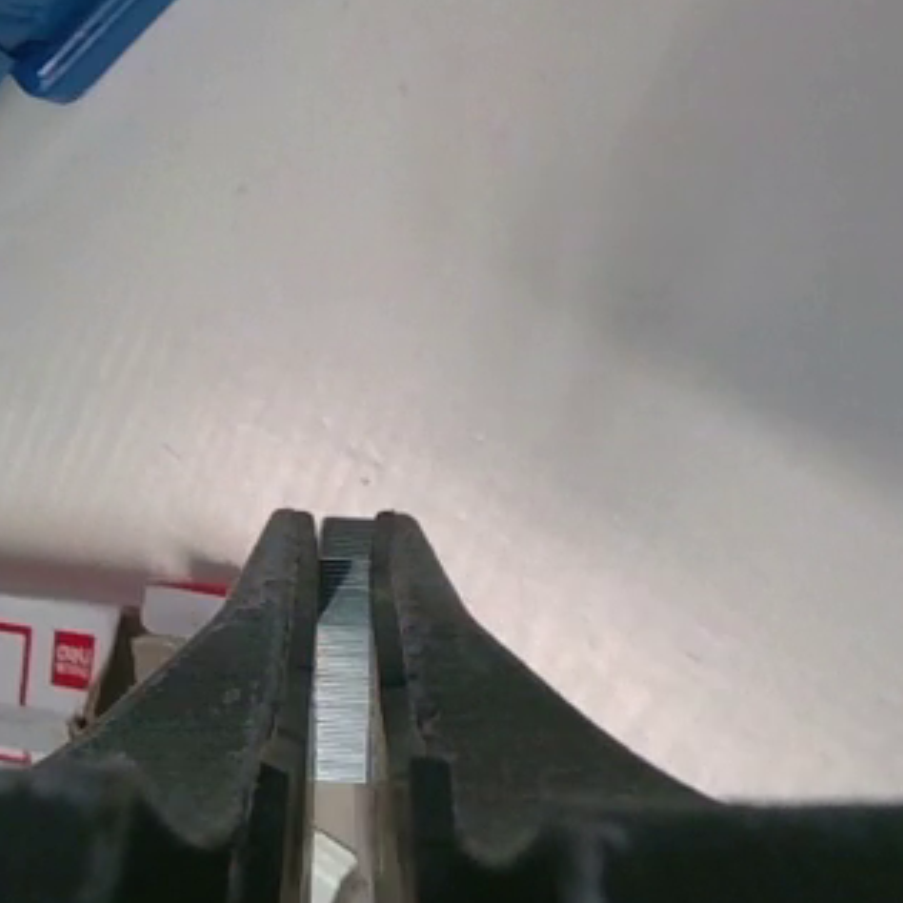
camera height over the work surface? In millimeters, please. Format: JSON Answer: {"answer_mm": 174}
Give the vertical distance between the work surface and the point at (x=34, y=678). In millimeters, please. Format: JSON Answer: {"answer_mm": 16}
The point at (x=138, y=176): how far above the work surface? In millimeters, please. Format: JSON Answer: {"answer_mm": 0}
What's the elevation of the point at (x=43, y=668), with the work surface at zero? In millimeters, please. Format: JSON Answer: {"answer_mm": 15}
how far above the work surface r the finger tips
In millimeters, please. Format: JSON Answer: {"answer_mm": 47}
